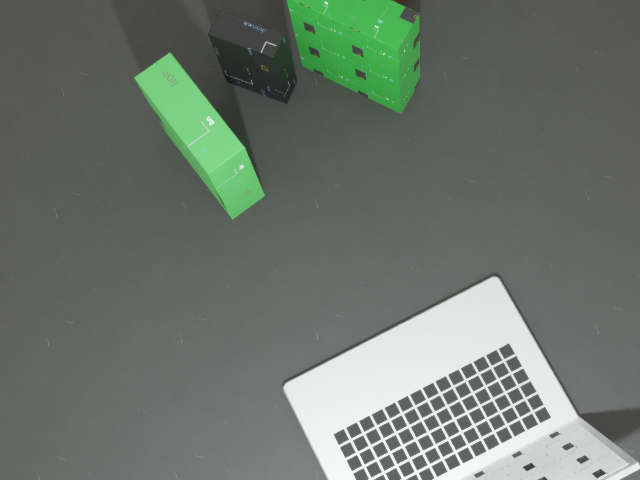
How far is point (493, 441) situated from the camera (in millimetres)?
1498

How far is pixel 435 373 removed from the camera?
1.530 meters

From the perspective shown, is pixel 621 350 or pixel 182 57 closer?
pixel 621 350

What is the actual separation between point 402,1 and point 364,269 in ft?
1.351

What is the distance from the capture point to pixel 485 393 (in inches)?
59.69

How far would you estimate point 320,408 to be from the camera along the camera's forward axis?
1.530m

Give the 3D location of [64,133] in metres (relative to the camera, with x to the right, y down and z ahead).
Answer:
(-0.374, -0.156, 1.688)

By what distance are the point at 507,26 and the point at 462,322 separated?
447 mm

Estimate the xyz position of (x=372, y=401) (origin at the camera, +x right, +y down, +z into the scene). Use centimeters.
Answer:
(7.0, 21.4, 152.7)

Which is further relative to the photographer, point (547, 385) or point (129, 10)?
point (129, 10)

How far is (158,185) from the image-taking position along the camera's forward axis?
165.2cm

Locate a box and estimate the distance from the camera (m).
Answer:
[253, 56], 1.546 m

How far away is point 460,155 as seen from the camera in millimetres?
1625

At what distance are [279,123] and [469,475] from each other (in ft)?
1.847

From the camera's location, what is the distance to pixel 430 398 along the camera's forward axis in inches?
59.90

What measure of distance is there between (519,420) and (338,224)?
1.196 ft

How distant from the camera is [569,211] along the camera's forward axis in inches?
62.55

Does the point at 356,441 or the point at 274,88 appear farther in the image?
the point at 274,88
